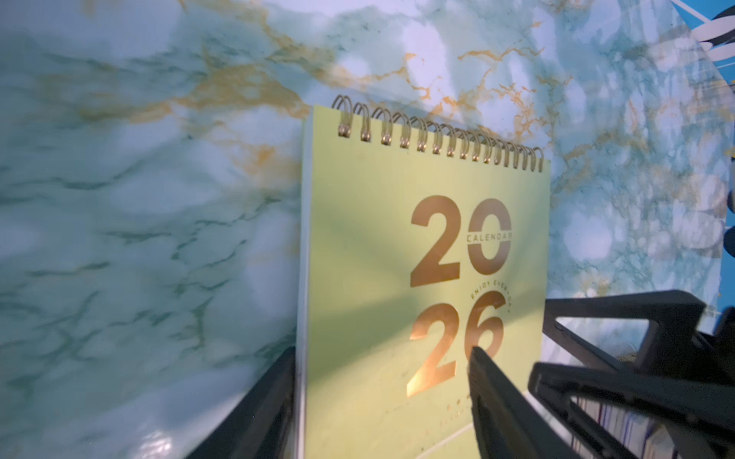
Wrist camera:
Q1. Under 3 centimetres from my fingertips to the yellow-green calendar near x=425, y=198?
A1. No

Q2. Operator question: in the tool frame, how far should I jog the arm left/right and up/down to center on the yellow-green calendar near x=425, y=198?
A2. 2.0 centimetres to the right; 4.4 centimetres up

